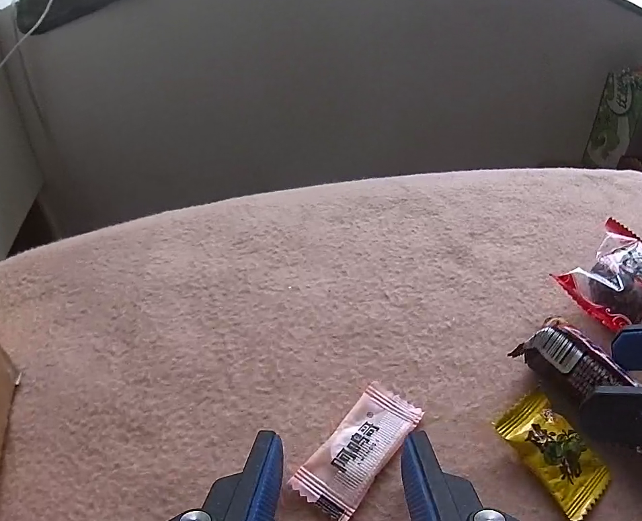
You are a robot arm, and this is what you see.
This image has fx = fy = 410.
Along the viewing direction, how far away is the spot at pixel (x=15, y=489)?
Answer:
10.9 cm
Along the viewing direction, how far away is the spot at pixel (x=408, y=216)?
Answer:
22.0 cm
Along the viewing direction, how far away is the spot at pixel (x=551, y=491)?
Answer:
10.4 cm
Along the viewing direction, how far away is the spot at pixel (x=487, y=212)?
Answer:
22.4 cm
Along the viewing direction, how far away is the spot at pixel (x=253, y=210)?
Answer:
22.5 cm
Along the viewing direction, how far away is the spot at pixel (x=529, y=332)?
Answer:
16.0 cm
